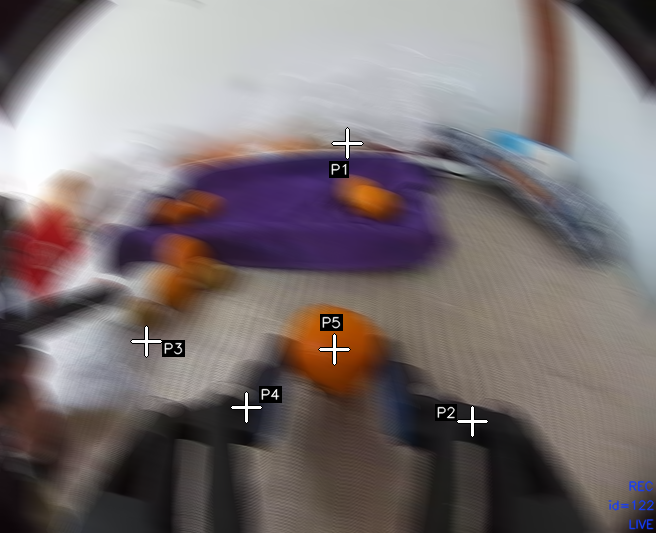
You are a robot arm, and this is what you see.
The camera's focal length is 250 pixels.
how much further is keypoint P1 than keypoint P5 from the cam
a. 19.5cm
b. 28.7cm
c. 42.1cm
b. 28.7cm
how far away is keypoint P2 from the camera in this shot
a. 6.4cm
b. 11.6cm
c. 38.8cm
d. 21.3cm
a. 6.4cm
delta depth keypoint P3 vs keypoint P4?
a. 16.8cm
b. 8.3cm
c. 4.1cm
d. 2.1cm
b. 8.3cm
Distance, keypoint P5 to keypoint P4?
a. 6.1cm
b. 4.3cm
b. 4.3cm
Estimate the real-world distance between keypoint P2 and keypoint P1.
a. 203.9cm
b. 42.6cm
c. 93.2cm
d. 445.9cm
b. 42.6cm
